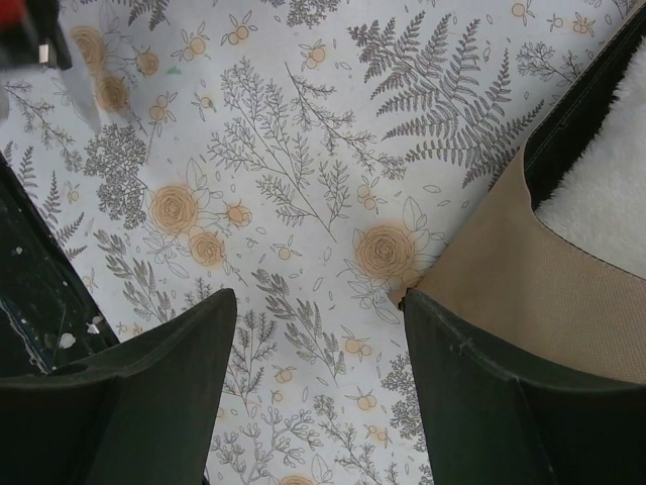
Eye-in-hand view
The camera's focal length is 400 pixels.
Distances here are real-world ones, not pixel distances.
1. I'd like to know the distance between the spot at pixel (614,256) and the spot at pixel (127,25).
36.2cm
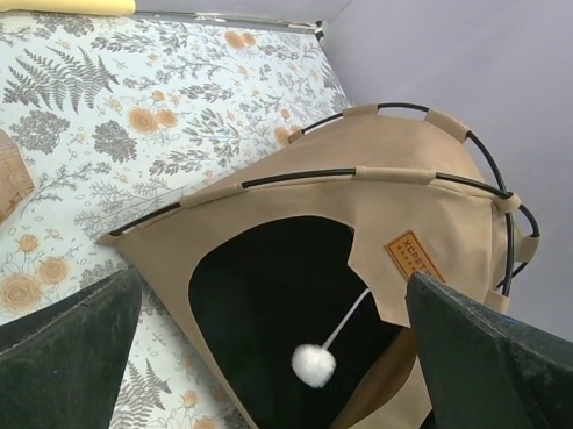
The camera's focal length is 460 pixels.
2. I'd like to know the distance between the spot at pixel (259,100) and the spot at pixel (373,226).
45.4cm
